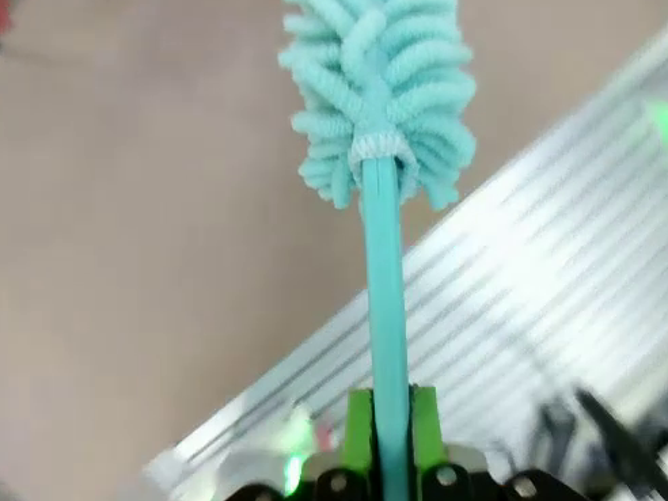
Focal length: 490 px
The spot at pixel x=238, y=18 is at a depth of 36 cm.
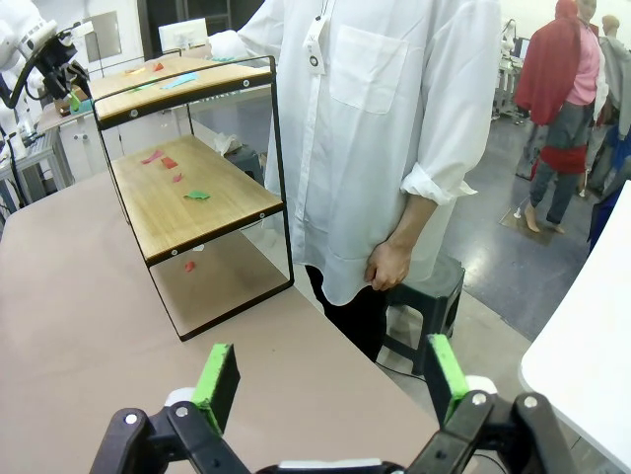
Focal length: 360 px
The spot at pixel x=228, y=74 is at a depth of 38 cm.
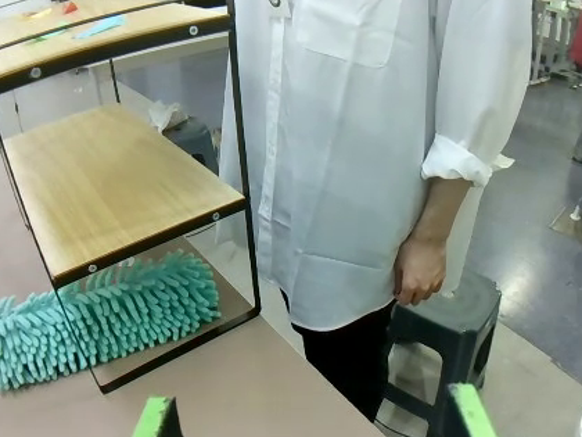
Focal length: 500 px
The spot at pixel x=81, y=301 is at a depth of 52 cm.
